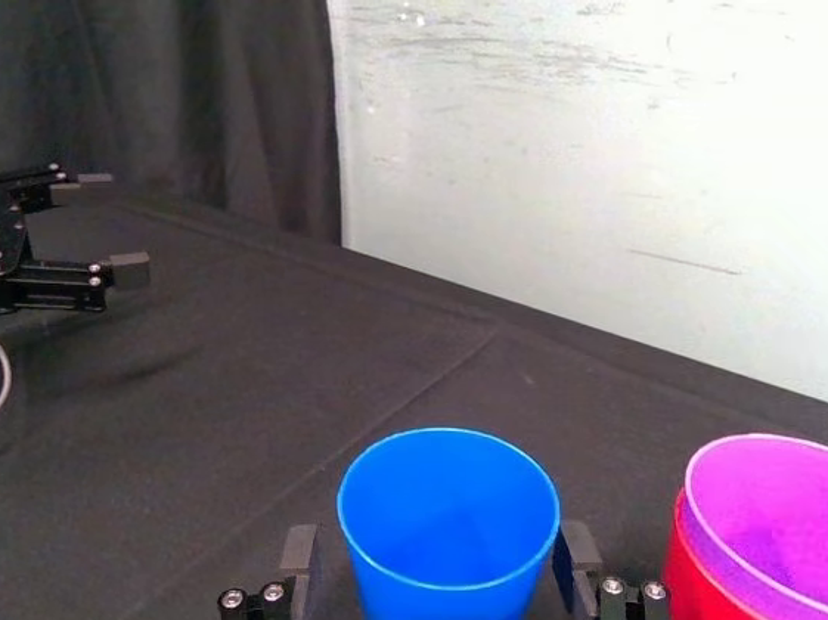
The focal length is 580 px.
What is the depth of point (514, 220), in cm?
75.2
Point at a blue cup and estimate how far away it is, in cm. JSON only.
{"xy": [449, 548], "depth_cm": 21.7}
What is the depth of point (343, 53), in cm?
80.4
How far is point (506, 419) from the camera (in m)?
0.33
